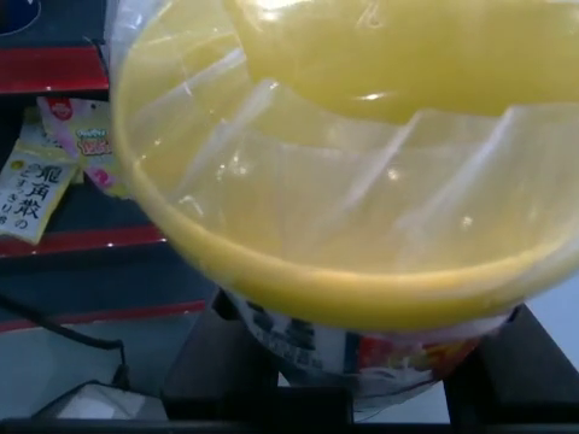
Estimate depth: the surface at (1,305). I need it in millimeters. ~1103 mm.
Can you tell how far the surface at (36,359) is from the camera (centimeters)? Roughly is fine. ~111 cm.
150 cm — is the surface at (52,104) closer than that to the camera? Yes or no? Yes.
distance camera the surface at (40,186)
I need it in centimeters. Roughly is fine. ~76 cm.
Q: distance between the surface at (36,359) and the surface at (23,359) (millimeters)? ~34 mm.
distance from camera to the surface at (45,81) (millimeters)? ~401 mm.
